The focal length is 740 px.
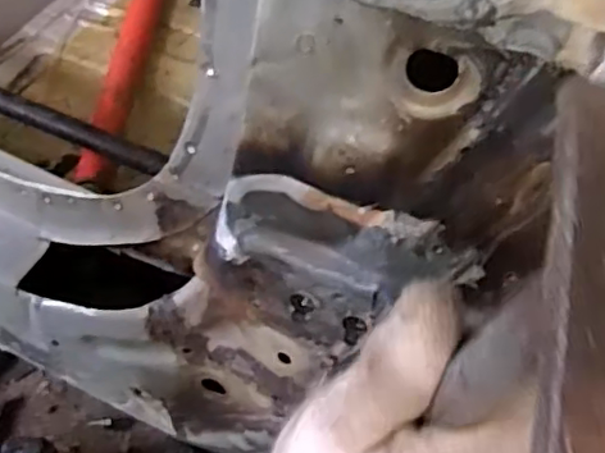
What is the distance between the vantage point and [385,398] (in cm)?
24.9

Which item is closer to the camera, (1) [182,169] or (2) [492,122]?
(2) [492,122]

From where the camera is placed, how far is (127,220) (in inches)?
21.01

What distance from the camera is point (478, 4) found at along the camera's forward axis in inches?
10.27

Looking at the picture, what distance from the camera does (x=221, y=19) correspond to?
39.6cm

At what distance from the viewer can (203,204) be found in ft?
1.617

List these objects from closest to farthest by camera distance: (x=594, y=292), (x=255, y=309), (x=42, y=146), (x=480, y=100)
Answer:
(x=594, y=292) → (x=480, y=100) → (x=255, y=309) → (x=42, y=146)

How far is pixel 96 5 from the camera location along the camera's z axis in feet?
3.418

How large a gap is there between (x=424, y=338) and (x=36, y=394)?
2.859 feet

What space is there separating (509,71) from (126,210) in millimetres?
321

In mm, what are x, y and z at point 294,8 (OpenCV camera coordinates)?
(-4, -84, 294)

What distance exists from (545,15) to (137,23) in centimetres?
79.7

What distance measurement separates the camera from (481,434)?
0.785 feet

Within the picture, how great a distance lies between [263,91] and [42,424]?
0.793m

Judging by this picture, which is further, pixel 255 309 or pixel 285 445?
pixel 255 309

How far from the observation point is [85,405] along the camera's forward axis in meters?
0.991

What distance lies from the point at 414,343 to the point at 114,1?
3.124 feet

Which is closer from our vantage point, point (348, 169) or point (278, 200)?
point (348, 169)

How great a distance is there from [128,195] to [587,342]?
412 mm

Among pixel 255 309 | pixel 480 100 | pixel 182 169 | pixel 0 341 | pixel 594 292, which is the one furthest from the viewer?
pixel 0 341

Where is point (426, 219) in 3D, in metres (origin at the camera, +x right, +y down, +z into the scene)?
(0.054, -0.003, 0.339)

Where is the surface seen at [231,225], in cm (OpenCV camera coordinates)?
(-3.7, 0.0, 38.1)

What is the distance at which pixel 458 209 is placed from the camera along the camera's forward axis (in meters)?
0.330
